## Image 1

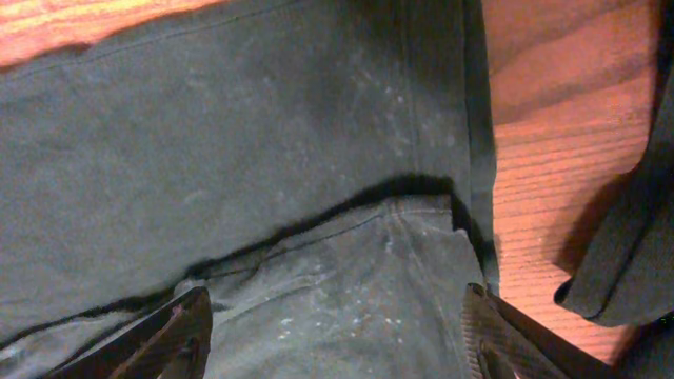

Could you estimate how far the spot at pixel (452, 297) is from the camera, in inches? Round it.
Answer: The spot at pixel (452, 297) sits about 7 in away.
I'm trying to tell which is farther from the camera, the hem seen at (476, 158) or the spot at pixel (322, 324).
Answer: The spot at pixel (322, 324) is deeper.
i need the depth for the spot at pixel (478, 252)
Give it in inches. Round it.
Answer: Maybe 6 in.
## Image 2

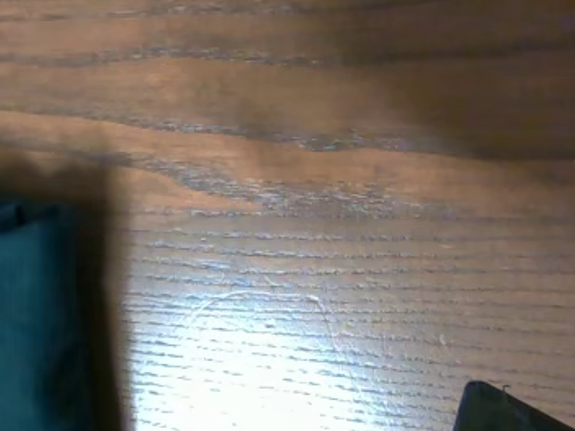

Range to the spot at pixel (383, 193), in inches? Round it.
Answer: The depth is 7 in.
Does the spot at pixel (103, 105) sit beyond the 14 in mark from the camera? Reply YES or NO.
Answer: NO
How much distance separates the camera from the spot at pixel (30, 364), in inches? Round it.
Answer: Roughly 7 in from the viewpoint.
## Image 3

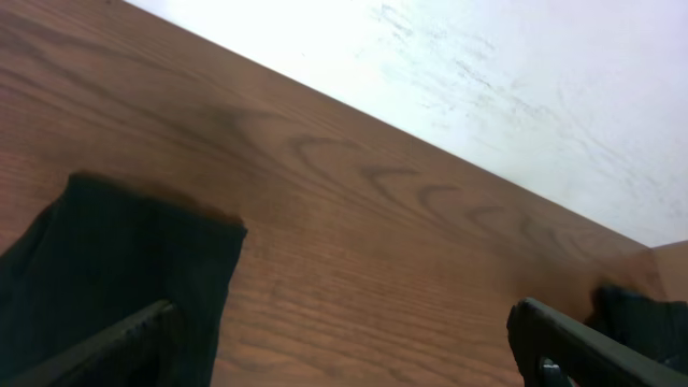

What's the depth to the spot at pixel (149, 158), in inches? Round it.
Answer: Somewhere near 13 in.
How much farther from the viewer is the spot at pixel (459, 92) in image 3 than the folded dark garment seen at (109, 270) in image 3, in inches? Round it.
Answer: 8 in, approximately.
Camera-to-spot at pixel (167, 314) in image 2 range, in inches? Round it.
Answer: I'd say 7 in.
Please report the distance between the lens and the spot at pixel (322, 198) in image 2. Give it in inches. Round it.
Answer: Approximately 7 in.
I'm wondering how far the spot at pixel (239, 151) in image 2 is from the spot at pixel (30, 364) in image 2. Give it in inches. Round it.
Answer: Best guess: 4 in.
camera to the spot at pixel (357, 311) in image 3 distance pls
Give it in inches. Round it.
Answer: That's 15 in.
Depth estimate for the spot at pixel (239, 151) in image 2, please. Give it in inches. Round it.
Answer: Approximately 7 in.
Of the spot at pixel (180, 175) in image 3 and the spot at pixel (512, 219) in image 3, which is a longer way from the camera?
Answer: That would be the spot at pixel (512, 219) in image 3.
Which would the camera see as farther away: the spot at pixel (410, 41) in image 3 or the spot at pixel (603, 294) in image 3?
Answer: The spot at pixel (603, 294) in image 3 lies farther out.
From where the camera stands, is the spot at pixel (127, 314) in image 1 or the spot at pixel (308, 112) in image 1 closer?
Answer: The spot at pixel (308, 112) in image 1 is in front.
